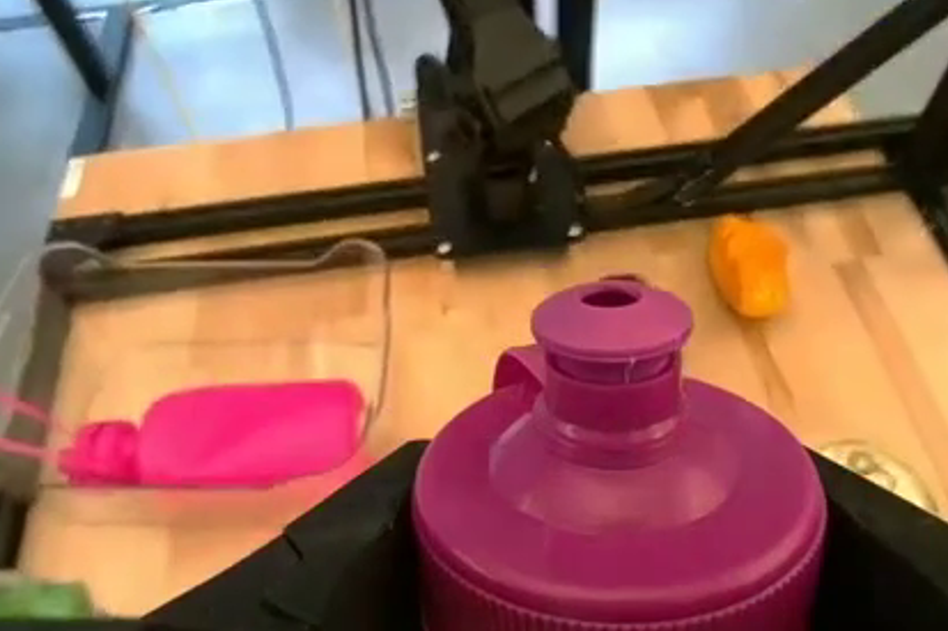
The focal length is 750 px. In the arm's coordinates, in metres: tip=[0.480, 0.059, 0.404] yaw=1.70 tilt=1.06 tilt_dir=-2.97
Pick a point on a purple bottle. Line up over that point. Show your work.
Purple bottle: pixel (614, 540)
Spot straight below the gripper: (582, 472)
Error right in the image ≈ 0.003 m
Error up in the image ≈ -0.017 m
Image right, in the arm's axes = (cos(yaw), sin(yaw)) = (cos(1.70), sin(1.70)) = (-0.129, 0.992)
Image up, in the arm's axes = (-sin(yaw), cos(yaw)) = (-0.992, -0.129)
Move = error right × image right + error up × image up = 0.003 × (-0.129, 0.992) + (-0.017) × (-0.992, -0.129) = (0.016, 0.005) m
Target = tip + move = (0.480, 0.059) + (0.016, 0.005) = (0.496, 0.064) m
Length of the move = √(0.016² + 0.005²) = 0.017 m
Lined up to begin with (within 0.02 m)? 0.017 < 0.02, so yes
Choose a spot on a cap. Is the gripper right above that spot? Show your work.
Cap: pixel (444, 590)
Spot straight below the gripper: (582, 472)
Error right in the image ≈ -0.017 m
Error up in the image ≈ -0.022 m
Image right, in the arm's axes = (cos(yaw), sin(yaw)) = (cos(1.70), sin(1.70)) = (-0.129, 0.992)
Image up, in the arm's axes = (-sin(yaw), cos(yaw)) = (-0.992, -0.129)
Move = error right × image right + error up × image up = -0.017 × (-0.129, 0.992) + (-0.022) × (-0.992, -0.129) = (0.024, -0.014) m
Target = tip + move = (0.480, 0.059) + (0.024, -0.014) = (0.504, 0.045) m
Length of the move = √(0.024² + (-0.014)²) = 0.028 m
Lined up (within 0.02 m)? 0.028 ≥ 0.02, so no
